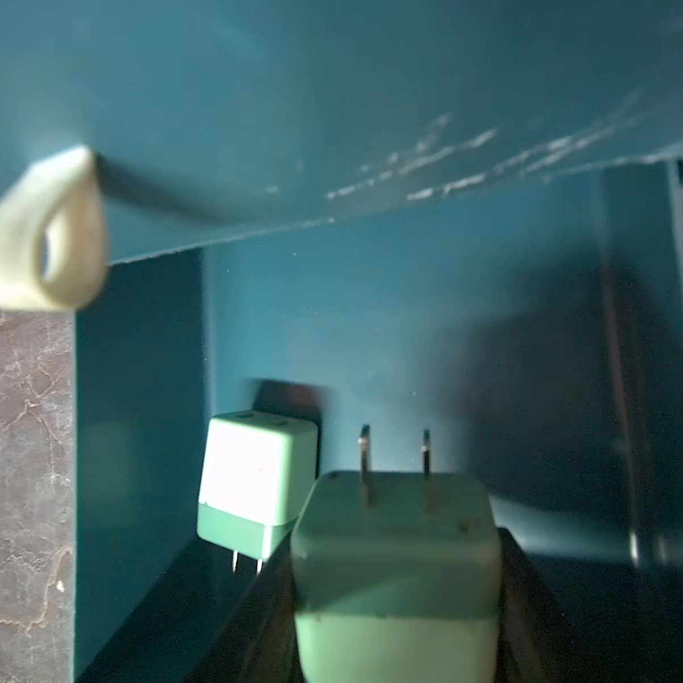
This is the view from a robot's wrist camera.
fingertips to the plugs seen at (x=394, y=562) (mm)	27
